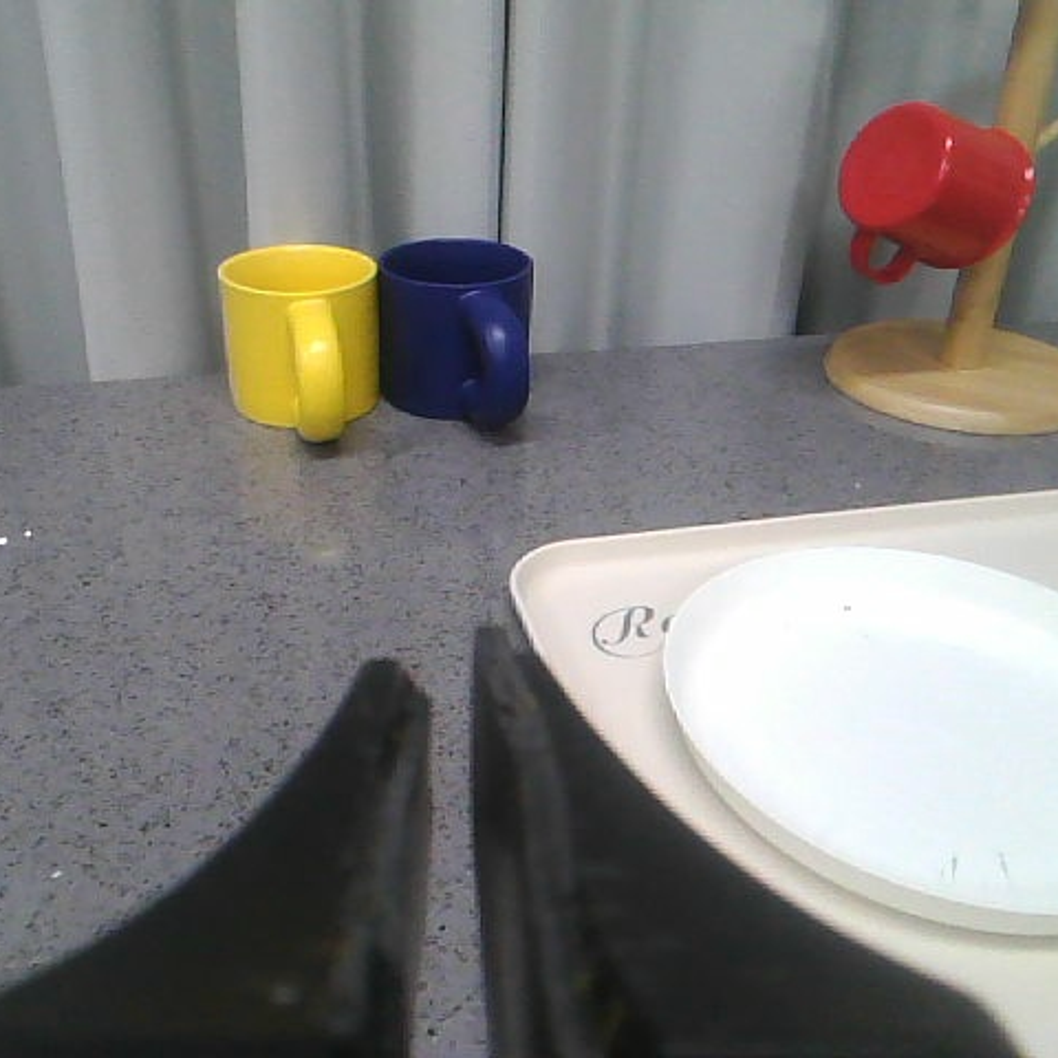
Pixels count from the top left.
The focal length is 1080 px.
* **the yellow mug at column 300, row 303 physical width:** 8.5 cm
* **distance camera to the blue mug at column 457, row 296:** 57.3 cm
